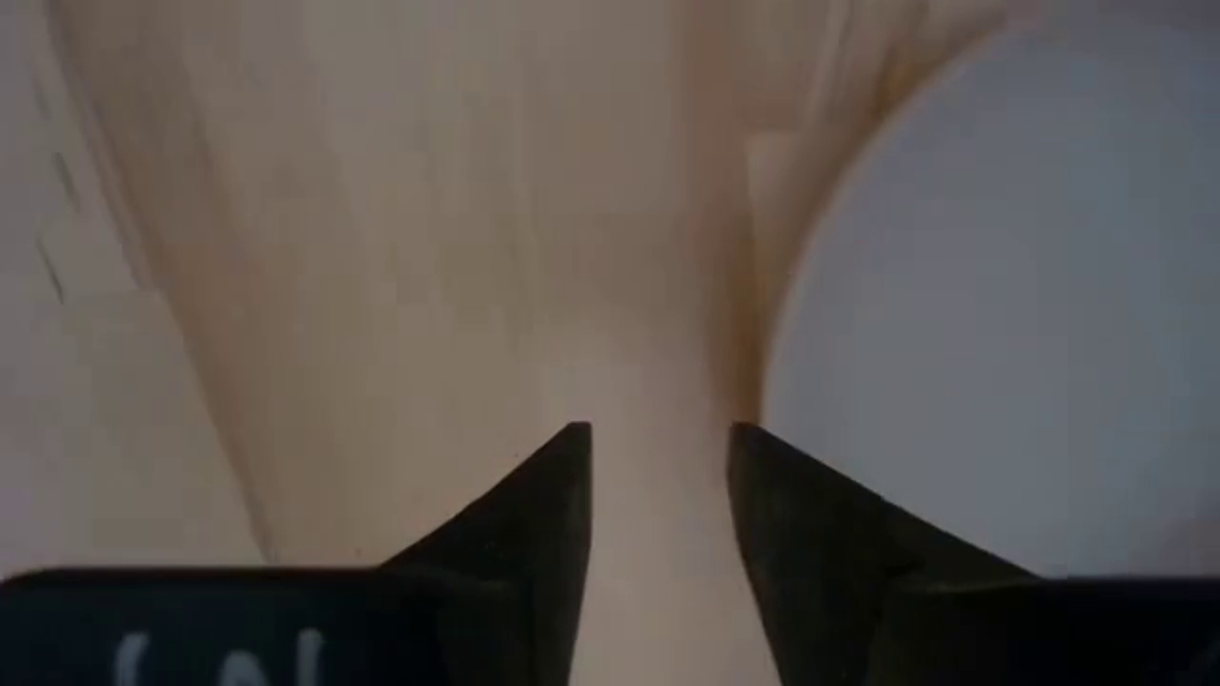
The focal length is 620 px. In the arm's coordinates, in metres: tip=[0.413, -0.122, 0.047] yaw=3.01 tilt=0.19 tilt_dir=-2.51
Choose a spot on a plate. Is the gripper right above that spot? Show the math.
Plate: at (1009, 286)
Where the gripper would land: (624, 374)
Error right in the picture ~ 0.115 m
Error up in the picture ~ 0.021 m
Picture right, in the arm's axes = (cos(yaw), sin(yaw)) = (cos(3.01), sin(3.01)) = (-0.991, 0.131)
Picture up, in the arm's axes = (-sin(yaw), cos(yaw)) = (-0.131, -0.991)
Move = error right * picture right + error up * picture up = 0.115 * (-0.991, 0.131) + 0.021 * (-0.131, -0.991) = (-0.117, -0.006) m
Goal = tip + move = (0.413, -0.122) + (-0.117, -0.006) = (0.296, -0.128) m
Distance to move = sqrt((-0.117)**2 + (-0.006)**2) = 0.117 m
Lined up (within 0.02 m)? 0.117 >= 0.02, so no
